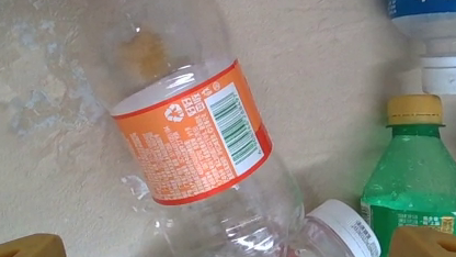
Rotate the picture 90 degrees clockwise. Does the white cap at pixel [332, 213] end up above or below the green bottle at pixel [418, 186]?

Above

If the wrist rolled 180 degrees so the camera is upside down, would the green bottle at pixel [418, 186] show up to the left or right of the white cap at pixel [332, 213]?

Left

